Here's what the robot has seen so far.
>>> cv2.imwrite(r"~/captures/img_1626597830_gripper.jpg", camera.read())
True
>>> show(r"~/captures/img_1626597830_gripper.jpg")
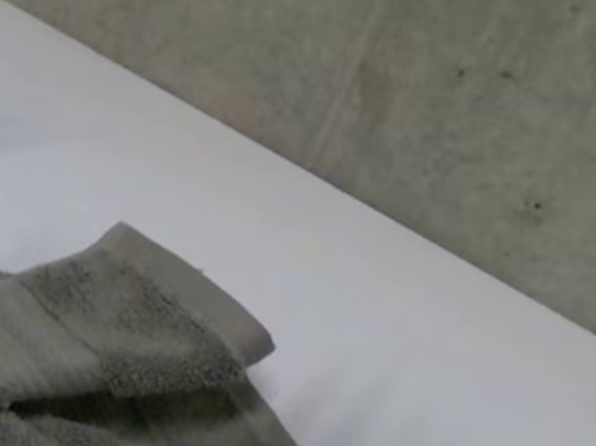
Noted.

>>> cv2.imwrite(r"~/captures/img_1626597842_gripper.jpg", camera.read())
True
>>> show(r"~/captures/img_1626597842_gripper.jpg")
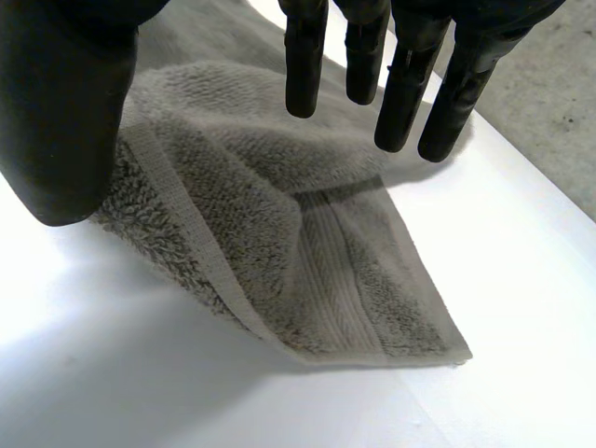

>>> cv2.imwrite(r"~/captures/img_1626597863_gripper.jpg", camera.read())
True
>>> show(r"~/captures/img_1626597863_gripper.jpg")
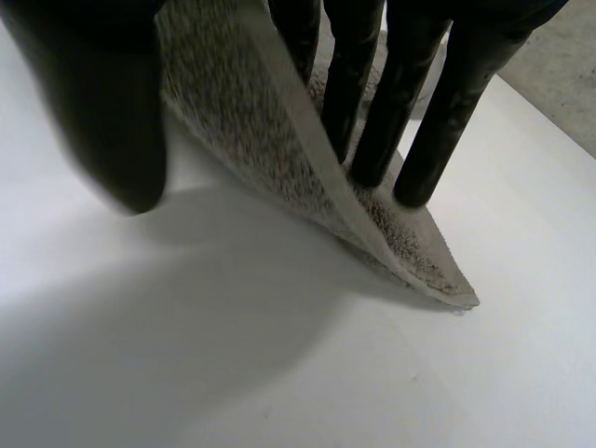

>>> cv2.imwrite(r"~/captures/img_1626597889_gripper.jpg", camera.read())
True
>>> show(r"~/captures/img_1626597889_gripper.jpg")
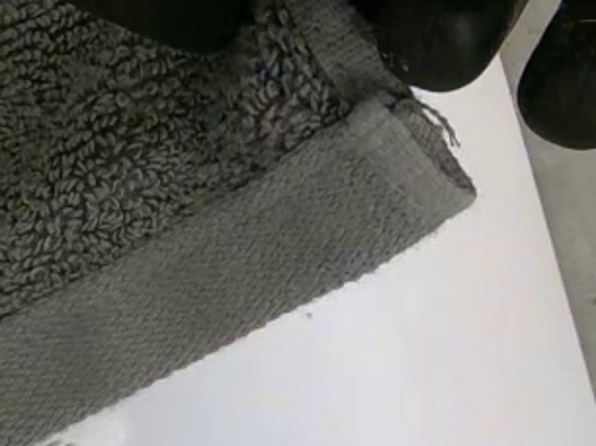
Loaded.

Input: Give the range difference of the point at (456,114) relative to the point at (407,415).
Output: About 9.5 cm further away.
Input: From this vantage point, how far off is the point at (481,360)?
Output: Looks like 42.3 cm.
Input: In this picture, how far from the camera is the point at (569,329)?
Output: About 52.1 cm.
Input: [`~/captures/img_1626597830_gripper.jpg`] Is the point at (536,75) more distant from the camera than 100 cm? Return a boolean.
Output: false
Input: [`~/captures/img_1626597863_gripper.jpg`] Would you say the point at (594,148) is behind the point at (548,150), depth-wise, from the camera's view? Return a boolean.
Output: true
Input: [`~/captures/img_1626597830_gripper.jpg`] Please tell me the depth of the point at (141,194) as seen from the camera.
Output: The camera is 59.4 cm from the point at (141,194).
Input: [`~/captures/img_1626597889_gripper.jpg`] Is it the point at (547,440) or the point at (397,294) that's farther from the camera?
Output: That would be the point at (547,440).
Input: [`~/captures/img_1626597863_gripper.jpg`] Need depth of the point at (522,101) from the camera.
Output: That's 52.5 cm.
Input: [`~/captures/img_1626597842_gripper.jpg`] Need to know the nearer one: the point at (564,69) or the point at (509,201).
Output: The nearer one is the point at (509,201).
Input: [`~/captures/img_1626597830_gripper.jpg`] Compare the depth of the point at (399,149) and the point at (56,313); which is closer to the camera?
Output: The point at (56,313).
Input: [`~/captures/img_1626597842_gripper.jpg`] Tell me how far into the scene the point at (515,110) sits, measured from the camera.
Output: The point at (515,110) sits about 58.7 cm away.
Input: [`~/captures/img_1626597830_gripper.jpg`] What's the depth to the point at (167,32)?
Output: Close to 78.9 cm.
